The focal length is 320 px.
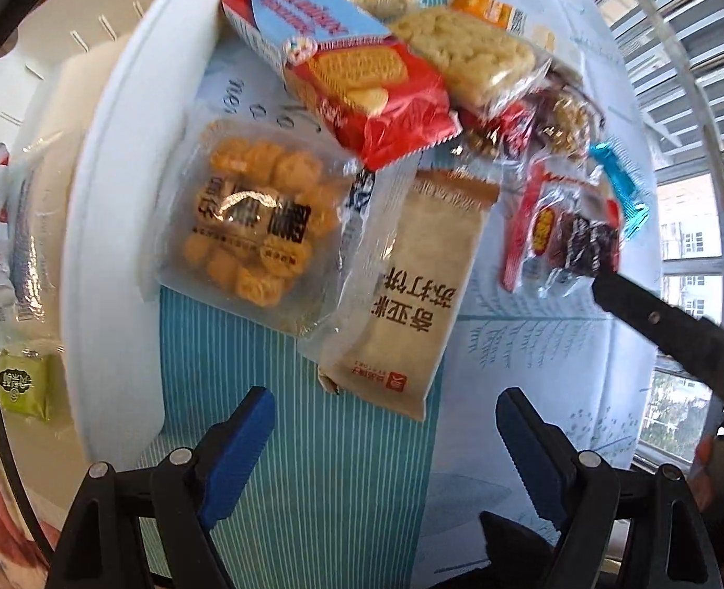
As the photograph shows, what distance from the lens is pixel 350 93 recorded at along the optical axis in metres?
0.123

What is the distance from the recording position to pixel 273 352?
6.70 inches

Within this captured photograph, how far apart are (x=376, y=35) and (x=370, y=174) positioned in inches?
3.11

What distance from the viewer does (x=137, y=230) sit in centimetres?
12.7

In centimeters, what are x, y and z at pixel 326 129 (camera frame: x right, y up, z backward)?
(-1.8, 8.0, -14.2)

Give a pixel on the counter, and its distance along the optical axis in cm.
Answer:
(290,475), 17.2 cm

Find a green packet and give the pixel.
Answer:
[23, 385]

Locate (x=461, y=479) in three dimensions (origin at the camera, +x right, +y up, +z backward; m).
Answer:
(0.066, -0.124, -0.184)

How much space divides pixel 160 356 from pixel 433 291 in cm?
15.8

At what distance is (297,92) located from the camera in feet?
0.493

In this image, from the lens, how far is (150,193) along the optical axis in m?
0.133

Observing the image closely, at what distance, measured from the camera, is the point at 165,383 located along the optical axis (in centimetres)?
16.3

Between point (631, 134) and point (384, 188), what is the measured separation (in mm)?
269

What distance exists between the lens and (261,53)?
145 millimetres

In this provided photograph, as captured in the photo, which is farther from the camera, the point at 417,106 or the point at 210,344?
the point at 210,344

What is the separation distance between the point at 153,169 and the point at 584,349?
29.5 centimetres

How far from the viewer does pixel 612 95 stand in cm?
19.3
